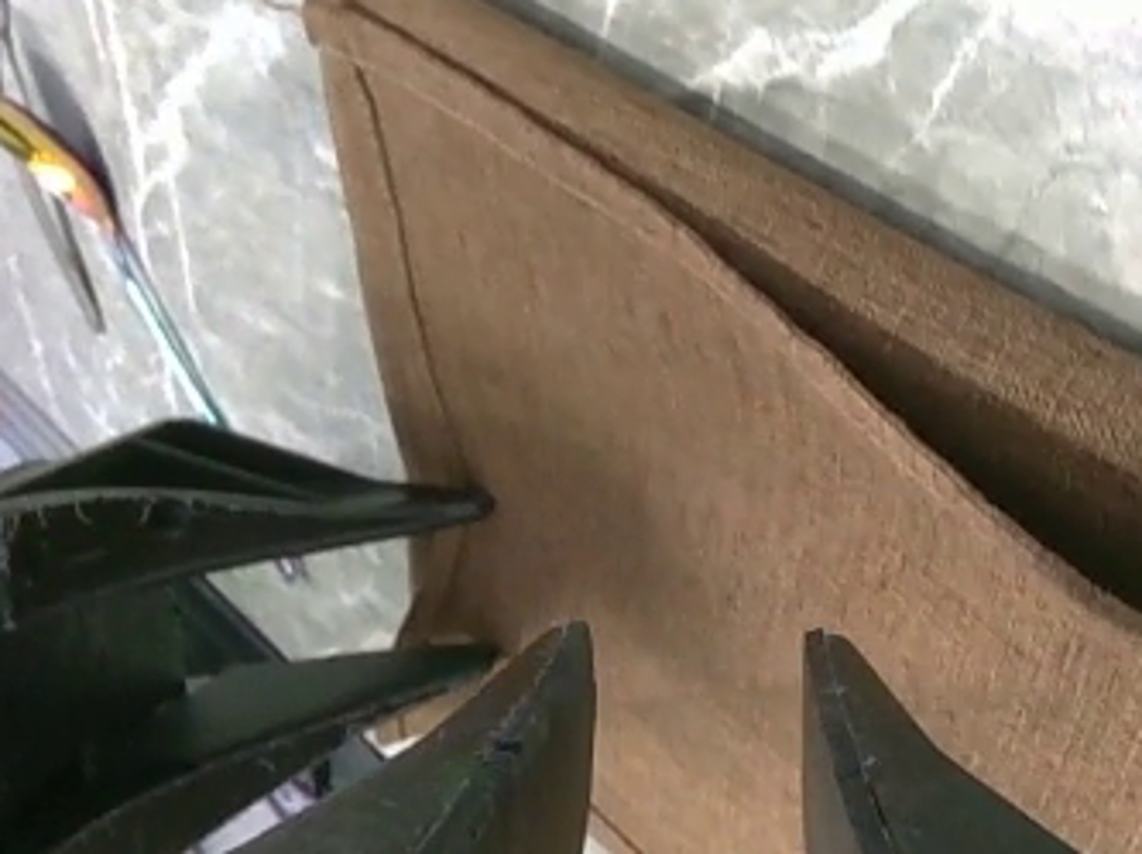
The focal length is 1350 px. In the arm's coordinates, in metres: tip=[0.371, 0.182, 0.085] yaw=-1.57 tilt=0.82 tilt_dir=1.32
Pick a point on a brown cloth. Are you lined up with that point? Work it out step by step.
Brown cloth: pixel (756, 420)
Spot straight below the gripper: (1020, 439)
Offset right in the picture ~ -0.053 m
Offset up in the picture ~ -0.026 m
Picture right, in the arm's axes = (cos(yaw), sin(yaw)) = (cos(-1.57), sin(-1.57)) = (0.001, -1.000)
Picture up, in the arm's axes = (-sin(yaw), cos(yaw)) = (1.000, 0.001)
Move = offset right * picture right + offset up * picture up = -0.053 * (0.001, -1.000) + (-0.026) * (1.000, 0.001) = (-0.026, 0.053) m
Goal = tip + move = (0.371, 0.182) + (-0.026, 0.053) = (0.345, 0.235) m
Distance to move = sqrt((-0.026)**2 + 0.053**2) = 0.059 m
Lined up (within 0.02 m)? 0.059 >= 0.02, so no
